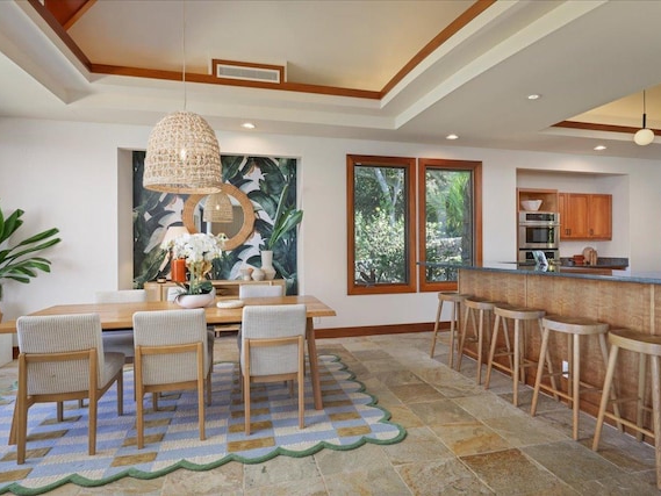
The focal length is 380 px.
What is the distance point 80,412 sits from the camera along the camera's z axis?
295cm

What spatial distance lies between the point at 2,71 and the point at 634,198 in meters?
8.56

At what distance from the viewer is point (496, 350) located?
12.2 feet

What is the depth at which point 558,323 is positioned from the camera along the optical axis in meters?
2.54

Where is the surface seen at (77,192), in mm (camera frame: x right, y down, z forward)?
(-2997, -661, 4587)

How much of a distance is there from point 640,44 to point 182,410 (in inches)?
173

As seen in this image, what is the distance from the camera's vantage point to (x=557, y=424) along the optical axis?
103 inches

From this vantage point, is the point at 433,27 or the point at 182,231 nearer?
the point at 433,27

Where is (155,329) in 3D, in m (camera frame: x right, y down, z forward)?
(-1.09, 0.51, 2.39)

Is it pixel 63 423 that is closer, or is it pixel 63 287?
pixel 63 423

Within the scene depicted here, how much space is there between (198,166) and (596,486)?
3069mm

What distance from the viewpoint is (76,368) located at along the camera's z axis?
91.1 inches

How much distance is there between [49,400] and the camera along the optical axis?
91.3 inches

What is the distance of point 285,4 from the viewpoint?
3834mm

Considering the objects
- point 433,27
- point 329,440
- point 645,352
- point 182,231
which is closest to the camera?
point 645,352

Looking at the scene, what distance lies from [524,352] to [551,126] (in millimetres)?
3053

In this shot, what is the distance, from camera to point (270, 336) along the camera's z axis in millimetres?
2566

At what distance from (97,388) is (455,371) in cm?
306

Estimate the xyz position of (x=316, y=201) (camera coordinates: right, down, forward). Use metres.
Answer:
(-0.18, -0.63, 5.17)

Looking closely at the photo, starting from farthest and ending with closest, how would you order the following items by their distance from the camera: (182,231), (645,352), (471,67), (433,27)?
(182,231)
(433,27)
(471,67)
(645,352)

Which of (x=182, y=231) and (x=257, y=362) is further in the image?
(x=182, y=231)

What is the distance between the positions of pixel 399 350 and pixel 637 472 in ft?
8.66

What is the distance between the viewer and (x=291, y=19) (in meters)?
4.04
